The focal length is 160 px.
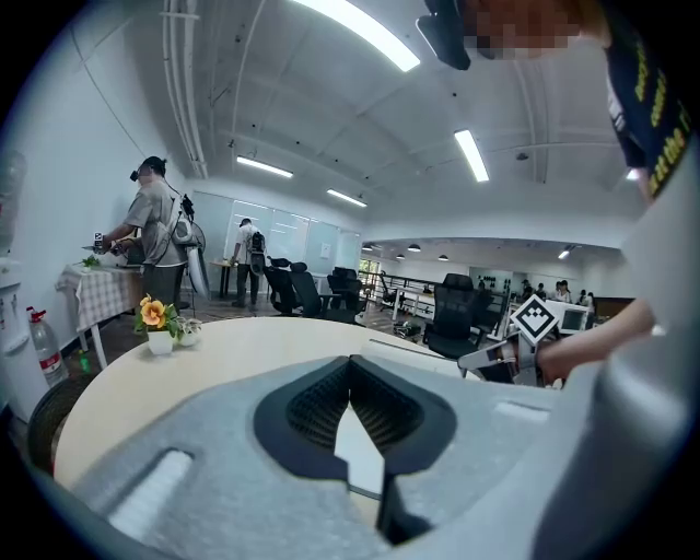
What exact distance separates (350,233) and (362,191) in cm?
145.1

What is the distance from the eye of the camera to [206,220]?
10.093 ft

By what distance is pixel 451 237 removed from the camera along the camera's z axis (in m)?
3.568

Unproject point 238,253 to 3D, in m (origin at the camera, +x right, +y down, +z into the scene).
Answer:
(-2.080, -0.427, 2.769)

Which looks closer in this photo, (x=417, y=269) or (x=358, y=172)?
(x=358, y=172)

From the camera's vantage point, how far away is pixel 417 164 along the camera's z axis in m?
3.253

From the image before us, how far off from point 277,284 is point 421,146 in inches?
145.02

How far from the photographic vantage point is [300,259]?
4698 mm

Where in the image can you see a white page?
[359,452]

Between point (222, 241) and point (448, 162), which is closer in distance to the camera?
point (448, 162)

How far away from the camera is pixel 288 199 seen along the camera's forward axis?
13.844ft

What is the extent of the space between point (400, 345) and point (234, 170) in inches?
195.76

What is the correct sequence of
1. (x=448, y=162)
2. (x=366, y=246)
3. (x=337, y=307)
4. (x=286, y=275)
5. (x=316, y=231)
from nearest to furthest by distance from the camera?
(x=286, y=275), (x=337, y=307), (x=448, y=162), (x=316, y=231), (x=366, y=246)

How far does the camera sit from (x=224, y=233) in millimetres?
3394

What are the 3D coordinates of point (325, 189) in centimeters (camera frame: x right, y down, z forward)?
(-74.9, -270.5, 481.4)

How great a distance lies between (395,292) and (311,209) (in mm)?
3382

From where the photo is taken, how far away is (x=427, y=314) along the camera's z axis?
4.144 metres

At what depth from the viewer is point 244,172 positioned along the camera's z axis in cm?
338.8
